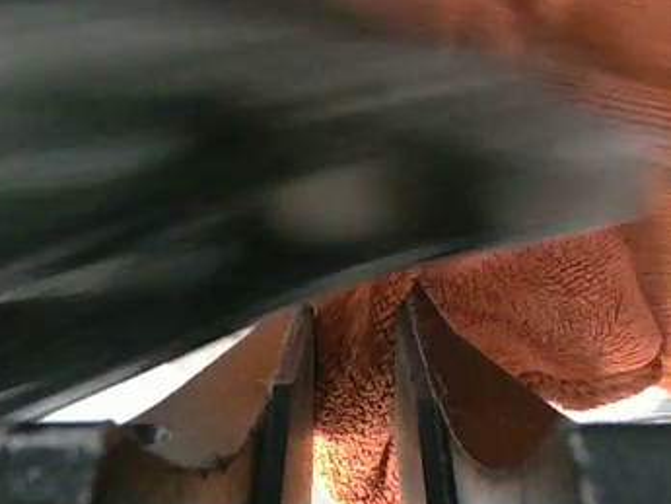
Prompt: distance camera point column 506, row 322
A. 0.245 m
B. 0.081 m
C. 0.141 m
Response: C

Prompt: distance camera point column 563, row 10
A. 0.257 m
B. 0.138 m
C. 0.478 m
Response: B

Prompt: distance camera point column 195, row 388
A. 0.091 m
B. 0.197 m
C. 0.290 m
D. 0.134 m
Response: A

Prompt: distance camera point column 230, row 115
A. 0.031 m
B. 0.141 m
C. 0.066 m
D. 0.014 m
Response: C

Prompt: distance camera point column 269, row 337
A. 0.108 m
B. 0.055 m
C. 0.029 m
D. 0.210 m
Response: A

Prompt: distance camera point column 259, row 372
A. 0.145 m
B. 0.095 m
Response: B

